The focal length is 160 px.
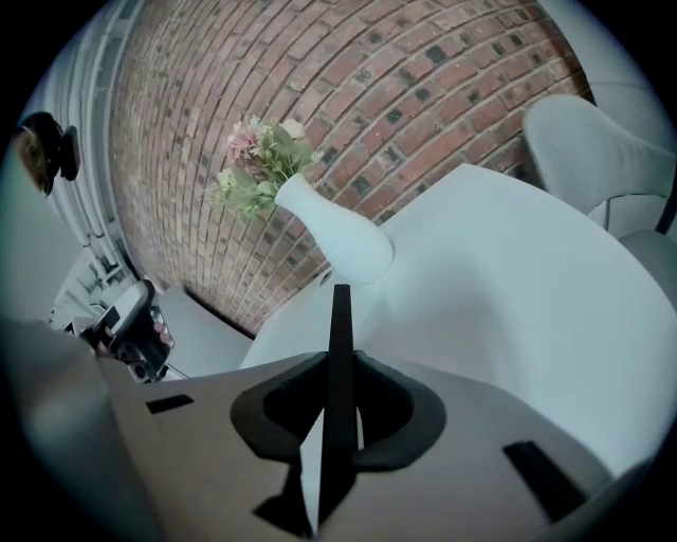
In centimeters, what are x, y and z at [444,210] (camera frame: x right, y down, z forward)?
(18.9, -11.4, 25.2)

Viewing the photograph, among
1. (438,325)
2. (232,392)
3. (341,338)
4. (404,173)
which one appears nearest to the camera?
(232,392)

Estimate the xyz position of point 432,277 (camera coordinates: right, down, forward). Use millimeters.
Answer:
(119, 7, 195)

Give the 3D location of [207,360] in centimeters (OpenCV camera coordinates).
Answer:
(-98.9, 65.3, 89.5)

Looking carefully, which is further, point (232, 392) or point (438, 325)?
point (438, 325)

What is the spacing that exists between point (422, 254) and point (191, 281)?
146.6 cm

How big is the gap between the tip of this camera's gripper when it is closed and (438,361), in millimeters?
103

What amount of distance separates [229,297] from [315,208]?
3.503 feet

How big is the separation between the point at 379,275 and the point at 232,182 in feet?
0.958

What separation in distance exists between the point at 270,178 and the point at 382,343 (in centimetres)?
27.4

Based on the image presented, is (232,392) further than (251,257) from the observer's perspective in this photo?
No

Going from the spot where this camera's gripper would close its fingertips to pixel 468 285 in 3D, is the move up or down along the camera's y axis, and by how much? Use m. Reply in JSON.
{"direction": "up", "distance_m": 0.039}

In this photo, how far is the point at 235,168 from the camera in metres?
0.193

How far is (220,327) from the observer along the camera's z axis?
3.548 ft

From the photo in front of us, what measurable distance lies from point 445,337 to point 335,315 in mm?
110

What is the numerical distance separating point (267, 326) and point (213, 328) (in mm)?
632

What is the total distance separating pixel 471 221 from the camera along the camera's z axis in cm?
18.8

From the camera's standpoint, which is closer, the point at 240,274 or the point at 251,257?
the point at 251,257

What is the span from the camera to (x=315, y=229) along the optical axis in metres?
0.244

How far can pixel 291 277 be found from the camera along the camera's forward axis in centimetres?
69.0

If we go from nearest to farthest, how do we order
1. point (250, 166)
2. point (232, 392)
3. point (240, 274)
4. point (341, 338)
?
point (232, 392) → point (341, 338) → point (250, 166) → point (240, 274)

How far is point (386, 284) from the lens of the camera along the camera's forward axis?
26.2cm

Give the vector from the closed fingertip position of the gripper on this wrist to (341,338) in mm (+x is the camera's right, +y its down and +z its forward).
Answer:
(7, -5, 5)

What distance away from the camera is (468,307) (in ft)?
0.435

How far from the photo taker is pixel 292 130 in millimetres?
183

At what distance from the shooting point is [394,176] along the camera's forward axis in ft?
1.186

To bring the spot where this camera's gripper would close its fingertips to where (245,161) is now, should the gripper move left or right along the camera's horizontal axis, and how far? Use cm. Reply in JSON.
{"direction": "left", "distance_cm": 12.3}
